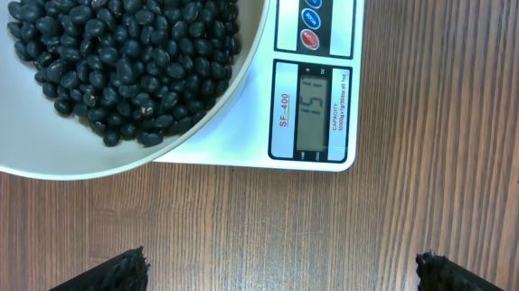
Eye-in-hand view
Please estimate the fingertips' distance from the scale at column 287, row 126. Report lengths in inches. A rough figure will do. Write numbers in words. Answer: Five inches.
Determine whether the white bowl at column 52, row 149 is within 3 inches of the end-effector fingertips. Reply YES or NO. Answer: NO.
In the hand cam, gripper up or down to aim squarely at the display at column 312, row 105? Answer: Up.
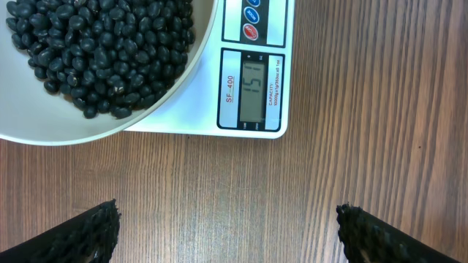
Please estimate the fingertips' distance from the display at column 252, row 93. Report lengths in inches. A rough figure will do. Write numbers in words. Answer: Five inches.
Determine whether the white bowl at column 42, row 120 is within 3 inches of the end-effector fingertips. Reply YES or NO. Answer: NO.
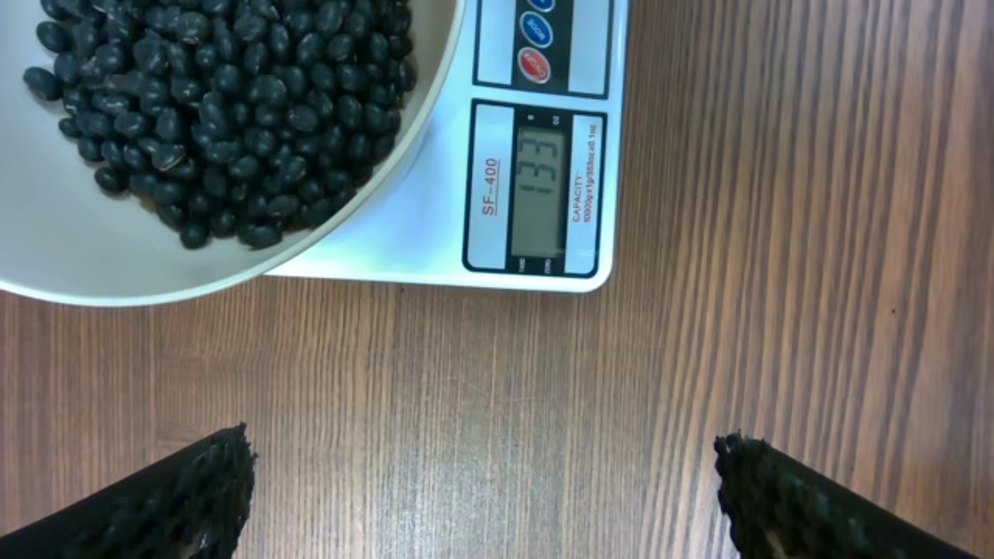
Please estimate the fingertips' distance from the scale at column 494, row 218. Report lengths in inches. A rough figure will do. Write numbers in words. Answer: Five inches.
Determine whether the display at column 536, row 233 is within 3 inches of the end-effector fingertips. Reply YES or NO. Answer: NO.
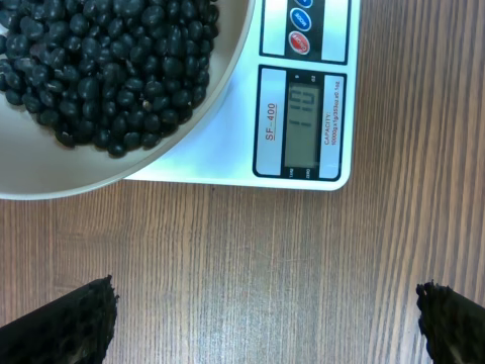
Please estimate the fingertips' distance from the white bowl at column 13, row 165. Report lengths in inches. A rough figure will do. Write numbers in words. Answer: Five inches.
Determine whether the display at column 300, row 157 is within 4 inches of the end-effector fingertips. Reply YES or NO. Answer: NO.
